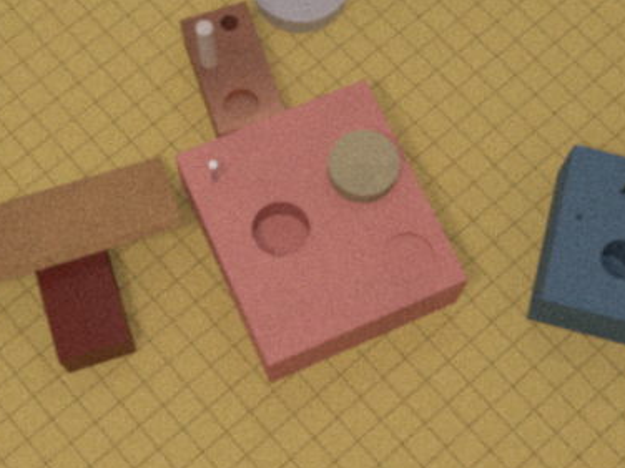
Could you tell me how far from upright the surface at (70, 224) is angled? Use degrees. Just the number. 51
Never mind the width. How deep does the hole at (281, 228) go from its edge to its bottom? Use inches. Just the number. 1
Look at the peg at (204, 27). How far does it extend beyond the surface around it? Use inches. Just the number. 2
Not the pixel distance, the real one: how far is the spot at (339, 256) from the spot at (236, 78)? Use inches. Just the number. 7
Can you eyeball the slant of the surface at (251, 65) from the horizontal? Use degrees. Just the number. 0
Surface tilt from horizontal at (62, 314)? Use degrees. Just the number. 0
